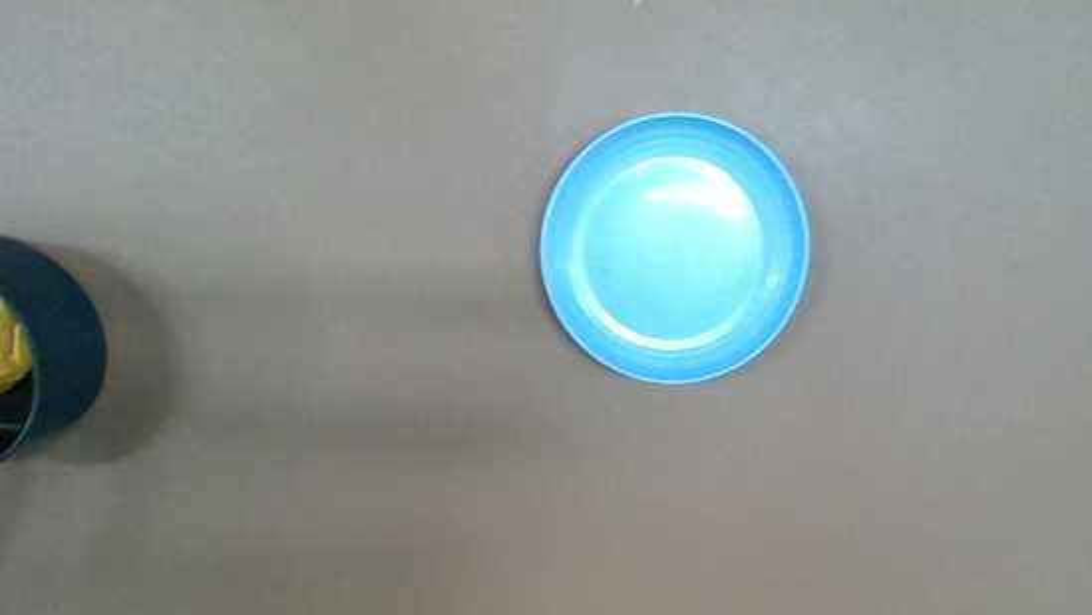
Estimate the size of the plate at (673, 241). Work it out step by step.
Actual span ≈ 19.6 cm
Opposite edges: (675, 114), (675, 383)
Span in pixels = 383 - 114 = 269 px
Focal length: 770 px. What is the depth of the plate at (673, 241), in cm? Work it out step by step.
Distance = focal length * actual span / span in pixels = 770 * 19.6 / 269 = 56.1 cm
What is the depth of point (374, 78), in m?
0.550
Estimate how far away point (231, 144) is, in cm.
55.8
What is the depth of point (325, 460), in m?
0.619
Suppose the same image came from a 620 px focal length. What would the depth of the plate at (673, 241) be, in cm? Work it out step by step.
Distance = focal length * actual span / span in pixels = 620 * 19.6 / 269 = 45.2 cm
